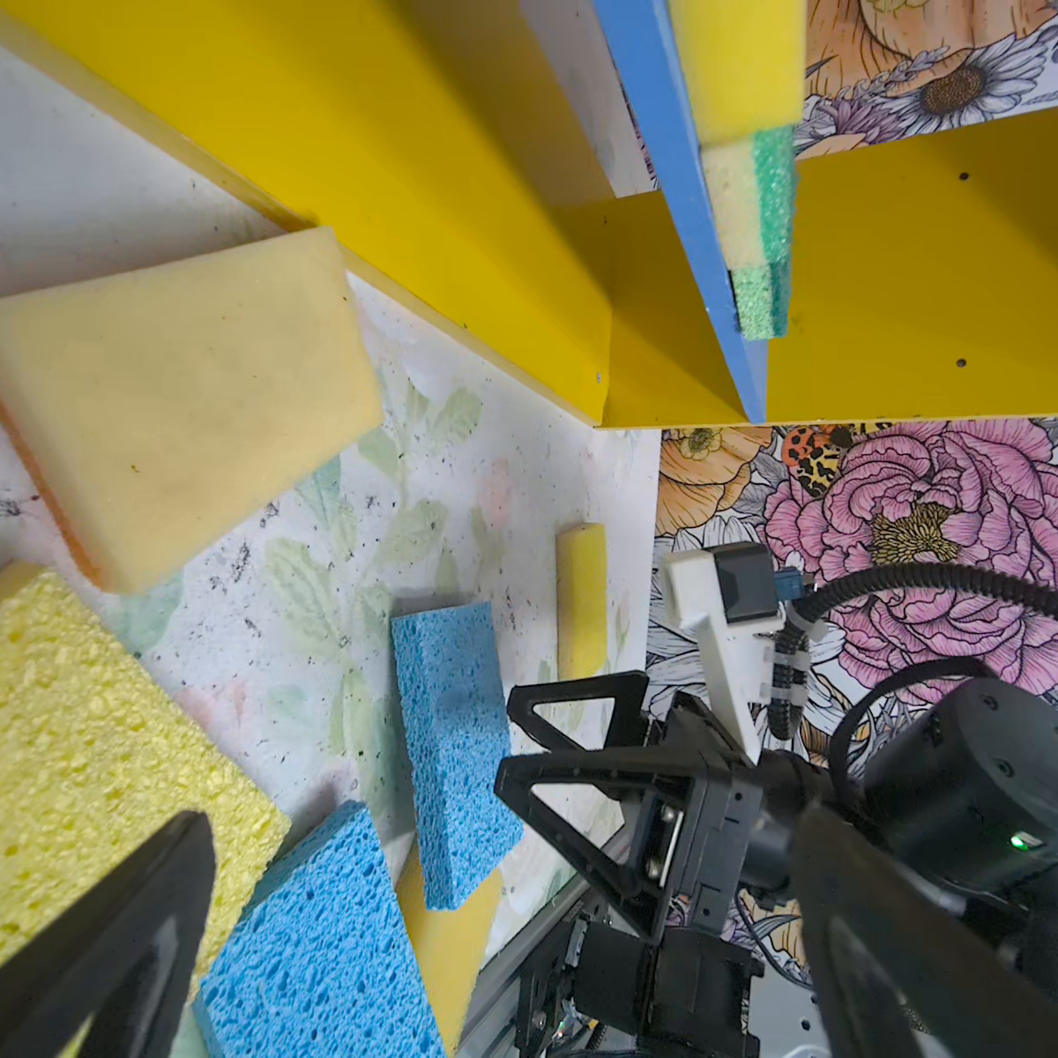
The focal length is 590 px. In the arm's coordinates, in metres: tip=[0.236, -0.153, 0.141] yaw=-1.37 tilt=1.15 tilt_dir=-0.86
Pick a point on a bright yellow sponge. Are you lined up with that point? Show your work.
Bright yellow sponge: at (12, 758)
Going straight down, the gripper lands at: (78, 730)
Gap right in the picture ≈ -0.014 m
Gap up in the picture ≈ -0.002 m
Picture right, in the arm's axes = (cos(yaw), sin(yaw)) = (cos(-1.37), sin(-1.37)) = (0.199, -0.980)
Picture up, in the arm's axes = (-sin(yaw), cos(yaw)) = (0.980, 0.199)
Move = gap right * picture right + gap up * picture up = -0.014 * (0.199, -0.980) + (-0.002) * (0.980, 0.199) = (-0.005, 0.013) m
Goal = tip + move = (0.236, -0.153) + (-0.005, 0.013) = (0.231, -0.140) m
Length of the move = sqrt((-0.005)^2 + 0.013^2) = 0.014 m
Lined up (within 0.02 m)? 0.014 < 0.02, so yes
